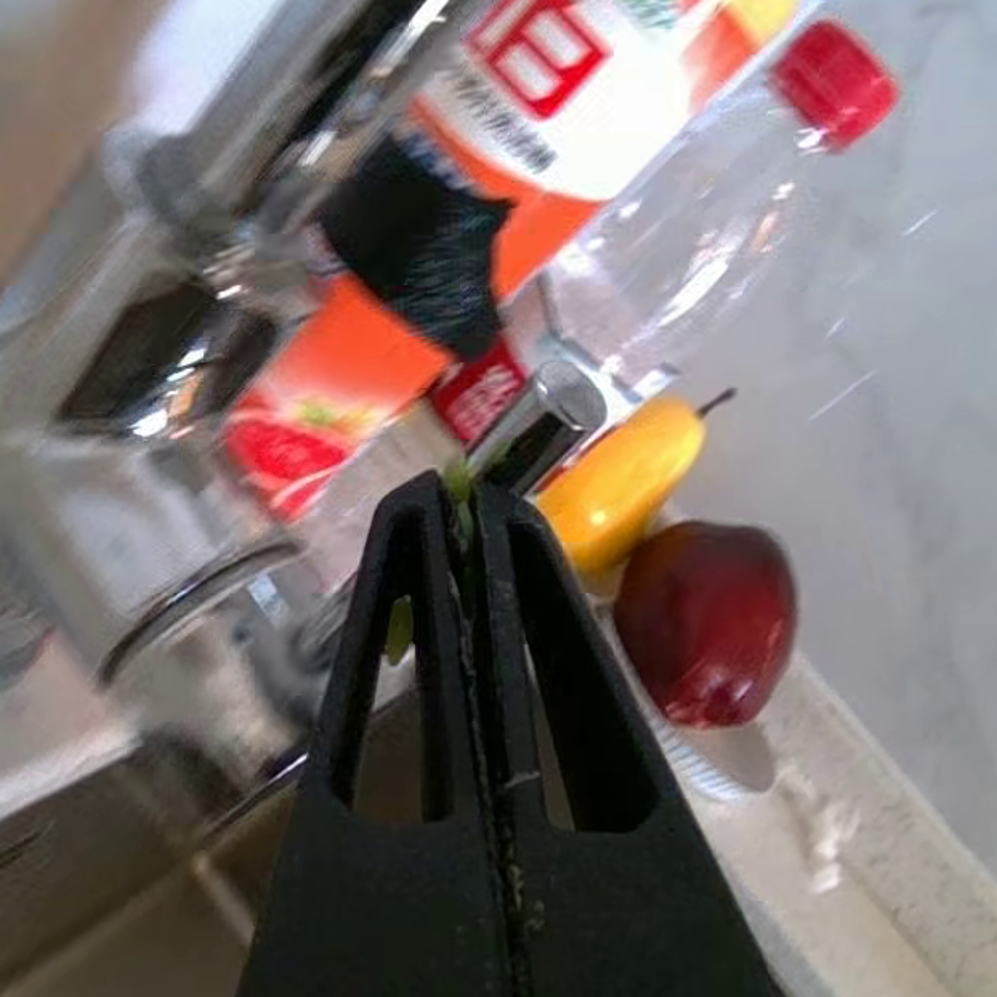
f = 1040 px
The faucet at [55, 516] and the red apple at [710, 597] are 32.8 cm apart.
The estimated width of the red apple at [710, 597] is 7.4 cm.
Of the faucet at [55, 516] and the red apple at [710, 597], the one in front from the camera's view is the faucet.
